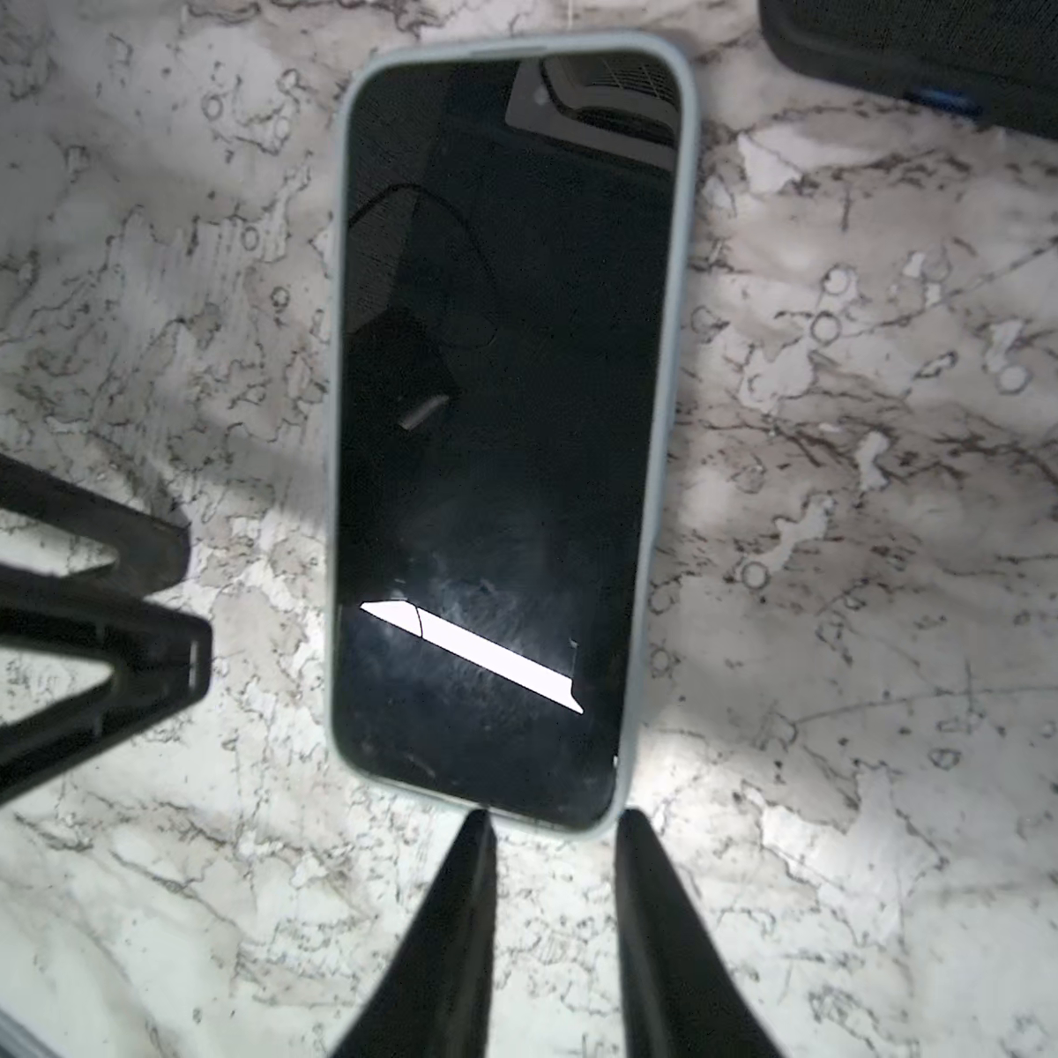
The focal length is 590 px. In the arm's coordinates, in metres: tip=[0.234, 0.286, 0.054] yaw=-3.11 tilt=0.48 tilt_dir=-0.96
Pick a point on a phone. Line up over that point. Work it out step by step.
Phone: pixel (505, 413)
Spot straight below the gripper: (595, 748)
Error right in the picture ≈ -0.019 m
Error up in the picture ≈ 0.068 m
Picture right, in the arm's axes = (cos(yaw), sin(yaw)) = (cos(-3.11), sin(-3.11)) = (-1.000, -0.032)
Picture up, in the arm's axes = (-sin(yaw), cos(yaw)) = (0.032, -1.000)
Move = error right × picture right + error up × picture up = -0.019 × (-1.000, -0.032) + 0.068 × (0.032, -1.000) = (0.021, -0.067) m
New position = tip + move = (0.234, 0.286) + (0.021, -0.067) = (0.255, 0.219) m
Length of the move = √(0.021² + (-0.067)²) = 0.070 m
Lined up to begin with (within 0.02 m)? 0.070 ≥ 0.02, so no
